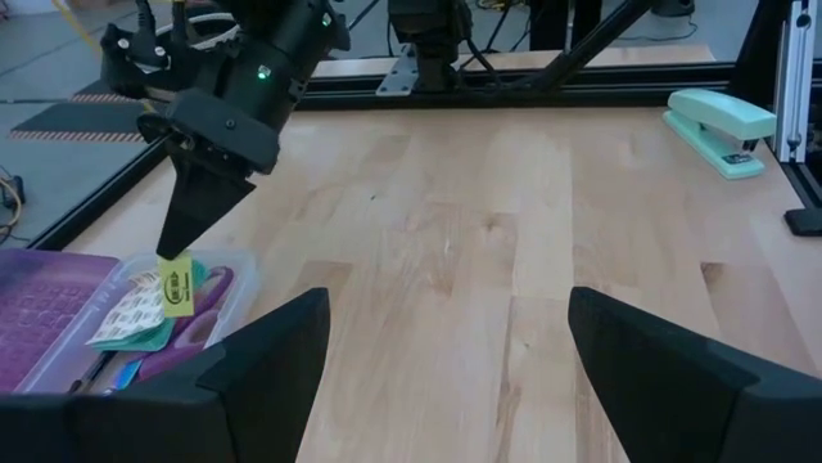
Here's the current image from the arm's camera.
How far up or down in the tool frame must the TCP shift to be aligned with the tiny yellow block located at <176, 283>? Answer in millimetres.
78 millimetres down

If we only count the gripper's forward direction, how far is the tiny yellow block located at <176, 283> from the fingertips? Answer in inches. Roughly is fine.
7 inches

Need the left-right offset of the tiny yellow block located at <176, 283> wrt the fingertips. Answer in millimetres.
182 millimetres left

